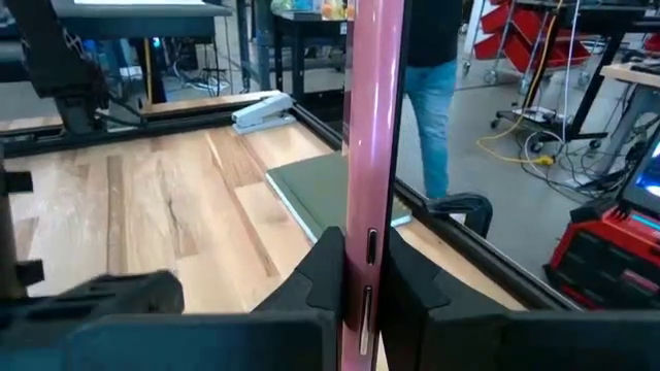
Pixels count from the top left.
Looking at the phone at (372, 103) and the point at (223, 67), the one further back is the point at (223, 67).
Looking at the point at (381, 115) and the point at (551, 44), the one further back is the point at (551, 44).
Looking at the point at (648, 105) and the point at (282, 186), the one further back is the point at (648, 105).
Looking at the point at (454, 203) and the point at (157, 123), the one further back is the point at (157, 123).
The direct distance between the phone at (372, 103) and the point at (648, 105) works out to 267.1 centimeters.
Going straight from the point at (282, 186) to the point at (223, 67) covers 331.0 centimeters.
